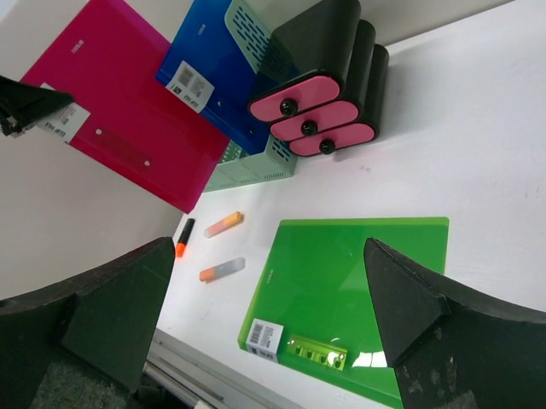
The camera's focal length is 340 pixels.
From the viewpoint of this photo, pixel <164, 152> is five hundred seventy-five millimetres away.
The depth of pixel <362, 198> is five hundred sixty-two millimetres.
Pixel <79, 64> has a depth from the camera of five hundred millimetres.
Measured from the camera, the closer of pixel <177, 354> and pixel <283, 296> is pixel <283, 296>.
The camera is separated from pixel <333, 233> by five hundred sixty-four millimetres.
